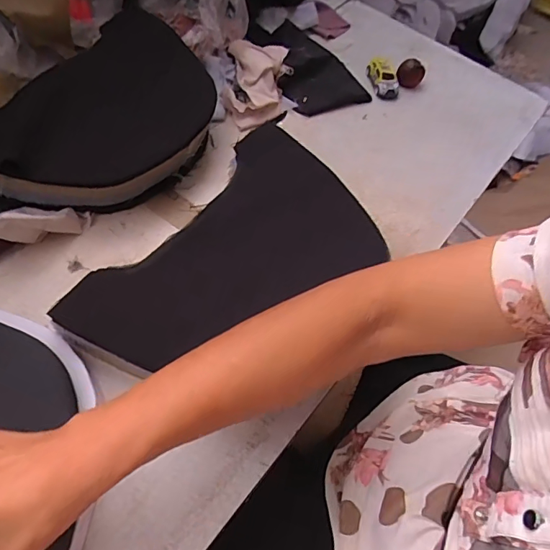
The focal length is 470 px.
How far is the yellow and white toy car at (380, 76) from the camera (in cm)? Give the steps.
Edge pixels: (373, 58), (393, 100)
Actual span ≈ 6.2 cm
Span in the image = sqrt((393 - 373)^2 + (100 - 58)^2) = 47 px
Distance from the camera = focal length * actual span / span in the image = 470 * 6.2 / 47 = 62.0 cm
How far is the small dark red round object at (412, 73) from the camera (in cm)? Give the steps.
Edge pixels: (411, 58), (410, 89)
Actual span ≈ 4.2 cm
Span in the image = sqrt((411 - 410)^2 + (89 - 58)^2) = 31 px
Distance from the camera = focal length * actual span / span in the image = 470 * 4.2 / 31 = 63.7 cm
